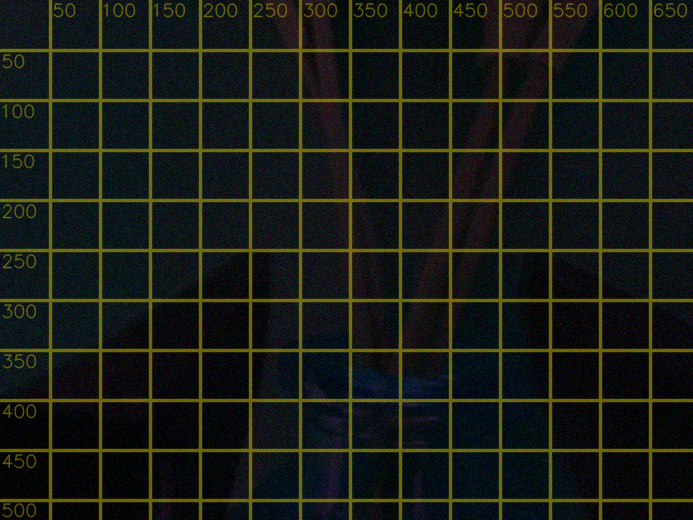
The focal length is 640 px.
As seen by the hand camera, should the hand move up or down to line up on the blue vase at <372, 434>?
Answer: Down
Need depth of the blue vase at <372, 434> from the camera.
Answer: 12.7 centimetres
